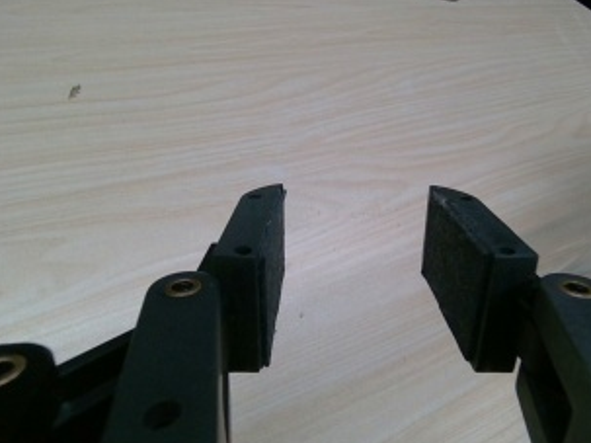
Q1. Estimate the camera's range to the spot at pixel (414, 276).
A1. About 24.5 cm.

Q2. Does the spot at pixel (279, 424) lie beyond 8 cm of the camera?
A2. Yep.

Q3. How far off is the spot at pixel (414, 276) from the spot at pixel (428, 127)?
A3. About 14.8 cm.

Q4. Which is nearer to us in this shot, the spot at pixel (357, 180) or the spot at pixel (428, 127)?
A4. The spot at pixel (357, 180).

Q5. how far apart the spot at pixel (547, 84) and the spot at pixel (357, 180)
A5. About 28.3 cm.

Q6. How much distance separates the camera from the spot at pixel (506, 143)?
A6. About 34.3 cm.

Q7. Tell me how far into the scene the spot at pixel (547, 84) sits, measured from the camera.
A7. About 42.2 cm.

